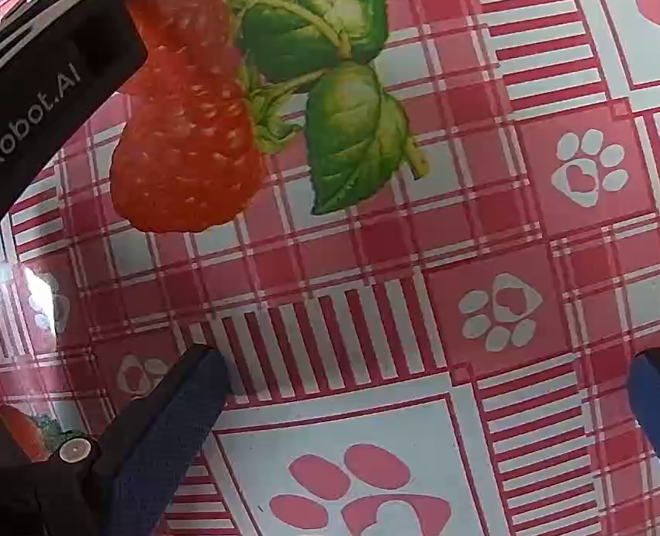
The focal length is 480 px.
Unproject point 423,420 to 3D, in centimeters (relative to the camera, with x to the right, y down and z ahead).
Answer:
(4.4, 7.6, 22.7)

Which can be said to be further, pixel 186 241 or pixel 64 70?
pixel 186 241

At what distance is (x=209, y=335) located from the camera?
24.4 cm

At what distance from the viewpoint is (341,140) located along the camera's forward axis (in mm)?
218

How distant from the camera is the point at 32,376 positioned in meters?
0.279

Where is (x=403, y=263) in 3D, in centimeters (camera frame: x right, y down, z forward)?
(3.4, -0.2, 21.9)

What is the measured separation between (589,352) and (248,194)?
183mm

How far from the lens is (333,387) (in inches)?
9.21

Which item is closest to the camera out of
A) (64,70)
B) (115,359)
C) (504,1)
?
(64,70)

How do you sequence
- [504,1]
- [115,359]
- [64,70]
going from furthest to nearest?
[115,359] → [504,1] → [64,70]

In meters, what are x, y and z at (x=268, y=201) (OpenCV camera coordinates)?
(-0.030, -0.031, 0.229)

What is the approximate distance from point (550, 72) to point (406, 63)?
69 millimetres

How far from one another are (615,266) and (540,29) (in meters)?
0.122

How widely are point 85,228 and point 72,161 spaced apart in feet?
0.134

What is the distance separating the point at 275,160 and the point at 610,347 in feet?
0.615

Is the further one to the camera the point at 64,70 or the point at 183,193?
the point at 183,193

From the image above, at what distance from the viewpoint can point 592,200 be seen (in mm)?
197

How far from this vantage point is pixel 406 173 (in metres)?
0.214

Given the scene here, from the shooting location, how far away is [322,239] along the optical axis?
226 millimetres

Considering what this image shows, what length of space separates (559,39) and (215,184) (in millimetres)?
184

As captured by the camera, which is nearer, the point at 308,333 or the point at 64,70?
the point at 64,70

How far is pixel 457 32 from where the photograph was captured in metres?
0.201

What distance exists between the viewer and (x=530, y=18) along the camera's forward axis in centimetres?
19.3
